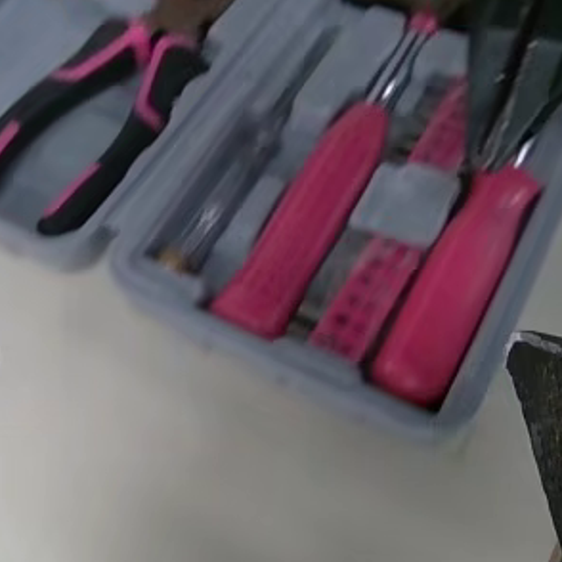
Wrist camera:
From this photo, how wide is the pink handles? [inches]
0.8 inches

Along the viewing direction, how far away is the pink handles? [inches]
9.6 inches

